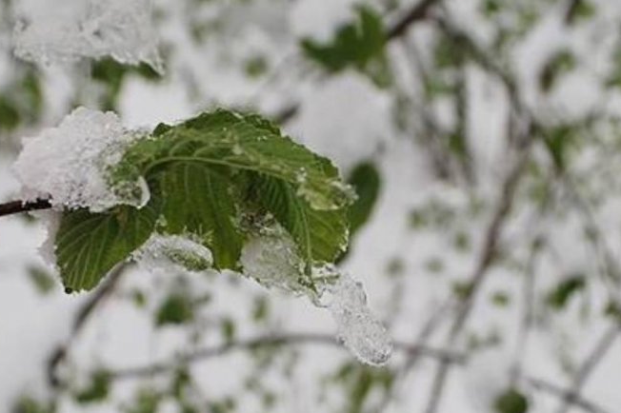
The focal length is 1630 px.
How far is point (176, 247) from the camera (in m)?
0.315
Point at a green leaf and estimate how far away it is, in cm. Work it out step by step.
Position in the image: (239, 156)
Edges: (134, 144), (347, 186)
Apparent span = sqrt((347 - 134)^2 + (186 - 144)^2) = 217 px
Real span: about 3.8 cm
Depth = focal length * real span / apparent span = 1630 * 3.8 / 217 = 28.5 cm
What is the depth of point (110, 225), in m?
0.299
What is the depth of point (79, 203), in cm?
29.7
